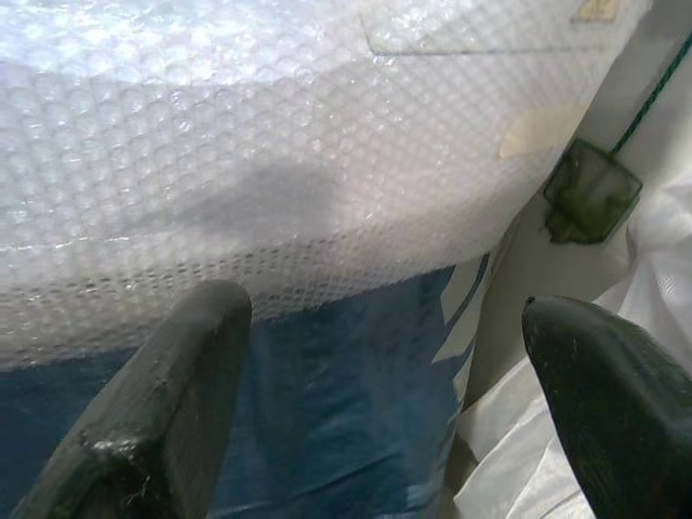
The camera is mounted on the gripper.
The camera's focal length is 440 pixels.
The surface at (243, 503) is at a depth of 0.37 m.
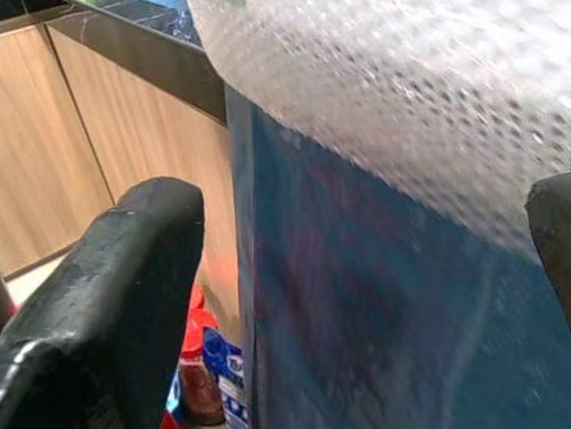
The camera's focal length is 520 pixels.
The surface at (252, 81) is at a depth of 0.26 m.
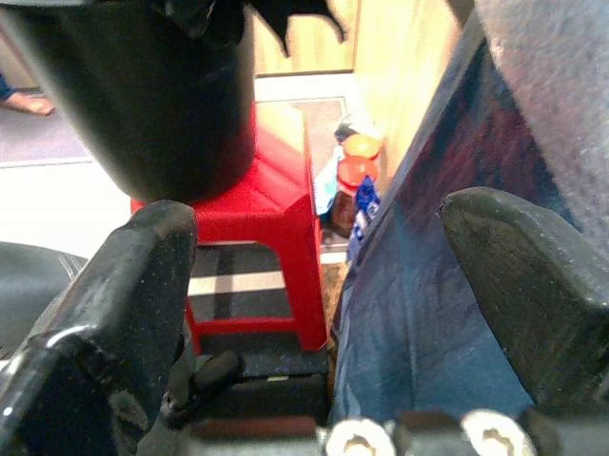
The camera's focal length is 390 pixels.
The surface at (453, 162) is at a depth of 0.32 m.
